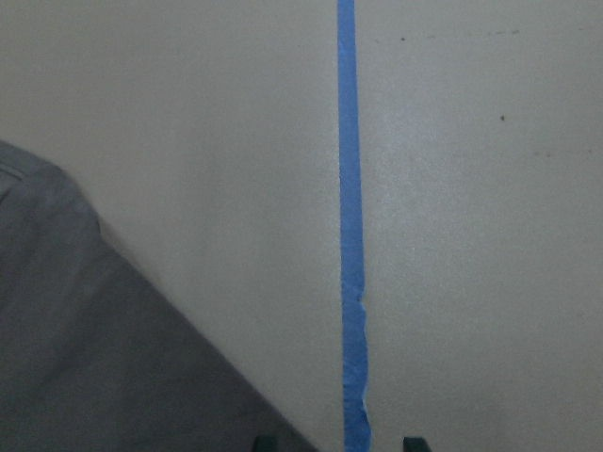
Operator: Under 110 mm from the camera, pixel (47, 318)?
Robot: no
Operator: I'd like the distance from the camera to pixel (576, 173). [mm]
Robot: around 201 mm
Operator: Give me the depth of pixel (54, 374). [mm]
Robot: around 184 mm
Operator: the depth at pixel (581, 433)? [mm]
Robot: around 157 mm
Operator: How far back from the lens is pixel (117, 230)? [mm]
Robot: around 212 mm
